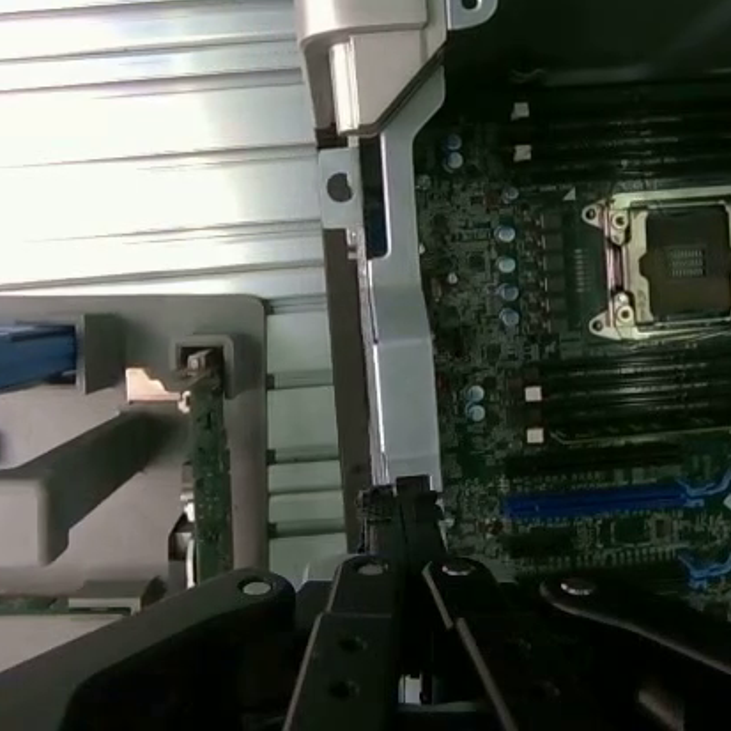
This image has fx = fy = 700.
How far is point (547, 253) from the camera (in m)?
0.342
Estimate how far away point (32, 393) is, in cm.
36.2
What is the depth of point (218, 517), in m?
0.319
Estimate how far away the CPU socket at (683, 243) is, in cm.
35.2
